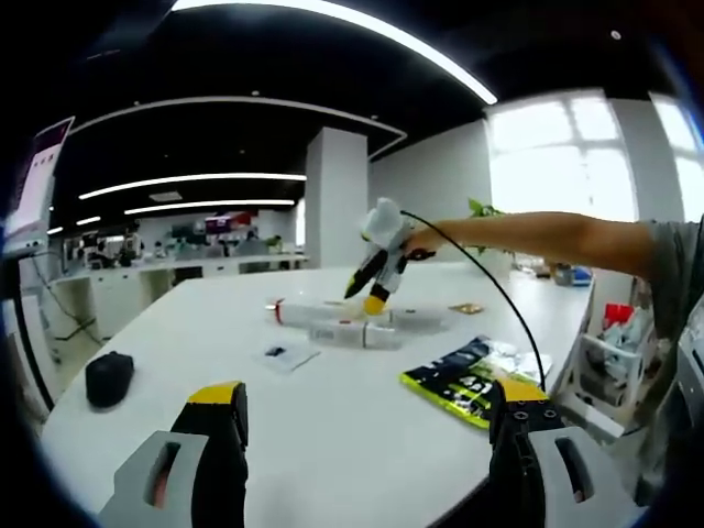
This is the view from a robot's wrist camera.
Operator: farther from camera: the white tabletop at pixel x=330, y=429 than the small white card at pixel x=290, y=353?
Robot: No.
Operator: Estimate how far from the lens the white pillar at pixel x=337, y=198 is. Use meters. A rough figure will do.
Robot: Its depth is about 2.99 m.
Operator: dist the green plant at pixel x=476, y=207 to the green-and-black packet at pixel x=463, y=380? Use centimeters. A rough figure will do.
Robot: Best guess: 114 cm.
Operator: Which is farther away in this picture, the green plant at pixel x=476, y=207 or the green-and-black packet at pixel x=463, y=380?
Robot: The more distant is the green plant.
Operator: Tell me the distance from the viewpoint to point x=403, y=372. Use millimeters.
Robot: Approximately 219 mm.
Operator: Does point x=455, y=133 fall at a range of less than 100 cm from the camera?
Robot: No.
